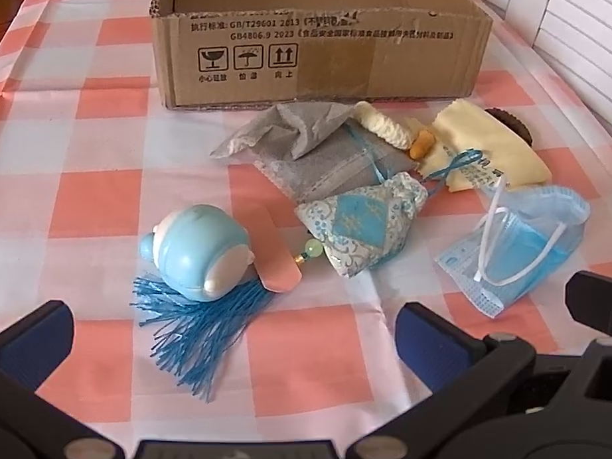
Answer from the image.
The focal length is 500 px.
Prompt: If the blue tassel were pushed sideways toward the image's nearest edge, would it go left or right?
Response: left

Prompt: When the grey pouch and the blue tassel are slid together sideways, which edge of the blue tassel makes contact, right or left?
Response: right

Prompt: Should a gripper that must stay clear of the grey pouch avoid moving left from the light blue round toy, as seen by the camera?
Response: no

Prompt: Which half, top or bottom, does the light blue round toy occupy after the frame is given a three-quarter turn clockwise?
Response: bottom

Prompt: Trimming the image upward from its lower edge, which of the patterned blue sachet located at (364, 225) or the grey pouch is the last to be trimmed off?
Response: the grey pouch

